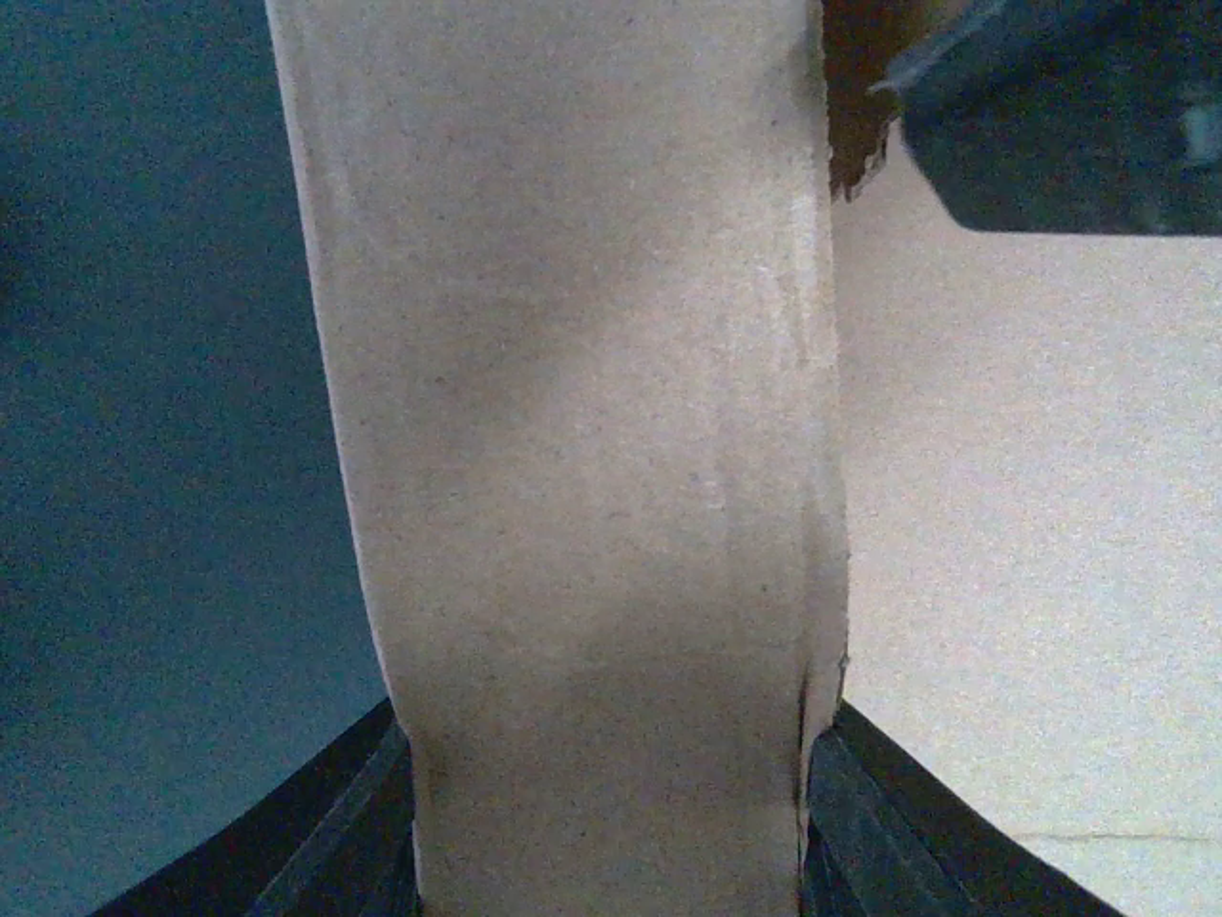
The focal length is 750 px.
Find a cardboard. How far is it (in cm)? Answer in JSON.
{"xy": [566, 201], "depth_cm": 6.7}
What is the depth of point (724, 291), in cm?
6.8
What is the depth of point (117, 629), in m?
0.191
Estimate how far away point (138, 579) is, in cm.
18.7
